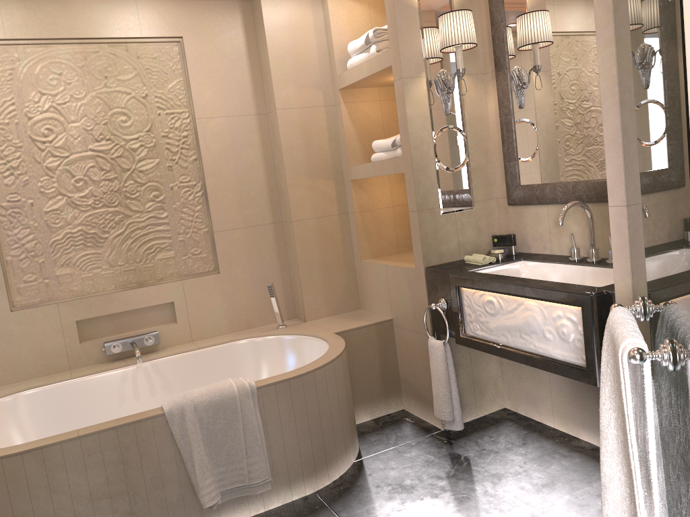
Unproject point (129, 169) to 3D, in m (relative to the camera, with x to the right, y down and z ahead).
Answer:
(-1.16, -0.48, 3.22)

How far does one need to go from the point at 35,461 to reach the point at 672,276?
2133 mm

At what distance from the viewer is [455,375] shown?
9.31 ft

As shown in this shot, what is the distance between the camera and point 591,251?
2.53 metres

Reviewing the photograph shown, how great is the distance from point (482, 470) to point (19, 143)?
8.91ft

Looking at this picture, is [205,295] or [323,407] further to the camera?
[205,295]

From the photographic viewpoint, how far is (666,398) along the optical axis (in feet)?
4.57

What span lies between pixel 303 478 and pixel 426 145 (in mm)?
1650

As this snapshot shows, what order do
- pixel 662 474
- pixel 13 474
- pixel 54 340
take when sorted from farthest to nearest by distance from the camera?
pixel 54 340 → pixel 13 474 → pixel 662 474

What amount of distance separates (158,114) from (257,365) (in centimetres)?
148

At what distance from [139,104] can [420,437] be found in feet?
7.55

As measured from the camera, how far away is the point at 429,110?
2928 mm

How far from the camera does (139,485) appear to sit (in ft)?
7.48

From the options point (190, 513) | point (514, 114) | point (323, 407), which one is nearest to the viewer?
point (190, 513)

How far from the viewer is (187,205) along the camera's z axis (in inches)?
133

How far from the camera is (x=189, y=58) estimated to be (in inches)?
130

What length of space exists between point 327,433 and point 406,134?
1451mm

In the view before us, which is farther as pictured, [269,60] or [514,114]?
[269,60]

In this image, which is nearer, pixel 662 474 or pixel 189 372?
pixel 662 474

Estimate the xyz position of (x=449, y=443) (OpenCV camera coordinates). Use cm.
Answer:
(51, 90, 292)

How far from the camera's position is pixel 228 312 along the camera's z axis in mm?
3478

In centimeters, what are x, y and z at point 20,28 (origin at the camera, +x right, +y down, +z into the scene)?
(-159, -113, 294)

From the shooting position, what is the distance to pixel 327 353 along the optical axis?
282 centimetres
